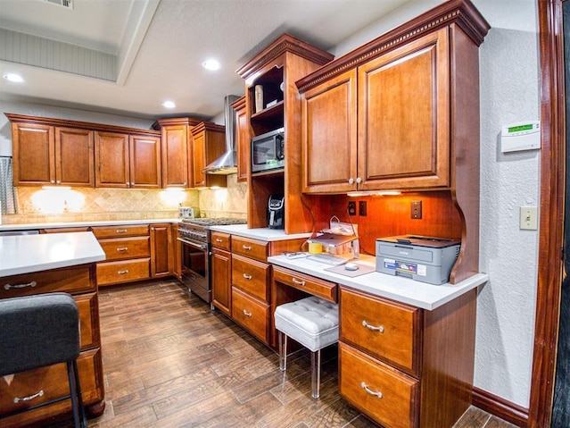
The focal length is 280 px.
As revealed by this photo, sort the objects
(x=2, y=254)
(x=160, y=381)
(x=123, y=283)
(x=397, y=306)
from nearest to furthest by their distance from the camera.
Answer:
(x=397, y=306) → (x=2, y=254) → (x=160, y=381) → (x=123, y=283)

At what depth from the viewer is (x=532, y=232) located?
57.3 inches

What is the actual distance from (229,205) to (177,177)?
1.01 m

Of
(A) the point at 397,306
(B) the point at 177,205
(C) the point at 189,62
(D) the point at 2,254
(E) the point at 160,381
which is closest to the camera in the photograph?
(A) the point at 397,306

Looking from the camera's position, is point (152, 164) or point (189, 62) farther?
point (152, 164)

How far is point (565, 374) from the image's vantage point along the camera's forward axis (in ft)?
4.60

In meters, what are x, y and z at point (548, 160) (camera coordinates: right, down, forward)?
(1.29, -0.26, 1.38)

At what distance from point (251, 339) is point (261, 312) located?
419 mm

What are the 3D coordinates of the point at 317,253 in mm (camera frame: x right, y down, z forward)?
(251, 306, 2186)

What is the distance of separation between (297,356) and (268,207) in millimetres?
1347

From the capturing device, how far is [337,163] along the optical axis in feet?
6.46

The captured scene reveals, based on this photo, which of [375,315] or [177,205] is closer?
[375,315]

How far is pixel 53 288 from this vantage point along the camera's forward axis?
4.70 ft

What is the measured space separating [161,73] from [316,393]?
3.26 metres

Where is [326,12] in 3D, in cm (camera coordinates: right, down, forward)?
(29, -144, 200)

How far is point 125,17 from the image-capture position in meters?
2.44

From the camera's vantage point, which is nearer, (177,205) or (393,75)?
(393,75)

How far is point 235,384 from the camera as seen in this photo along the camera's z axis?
186 cm

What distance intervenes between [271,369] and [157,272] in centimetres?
281

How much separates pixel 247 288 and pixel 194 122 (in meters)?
3.13

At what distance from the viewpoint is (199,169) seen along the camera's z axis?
4.37 metres

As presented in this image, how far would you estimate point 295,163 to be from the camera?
2285mm

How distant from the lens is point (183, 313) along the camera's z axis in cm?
306
